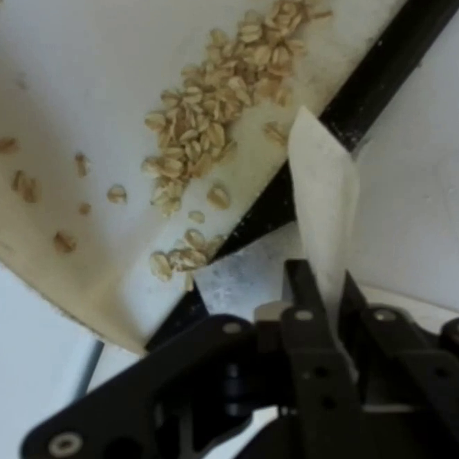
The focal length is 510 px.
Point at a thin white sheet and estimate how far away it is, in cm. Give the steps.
Pixel: (323, 186)
Edge pixels: (297, 223), (354, 216)
Apparent size = √((354 - 297)² + (223 - 216)²) = 57 px
Physical size ≈ 1.7 cm
Distance from the camera = focal length × physical size / apparent size = 510 × 1.7 / 57 = 15.2 cm
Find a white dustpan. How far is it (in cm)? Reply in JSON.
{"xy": [51, 64], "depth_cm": 19.6}
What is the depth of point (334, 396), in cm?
9.0
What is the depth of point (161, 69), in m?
0.19
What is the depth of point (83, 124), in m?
0.19
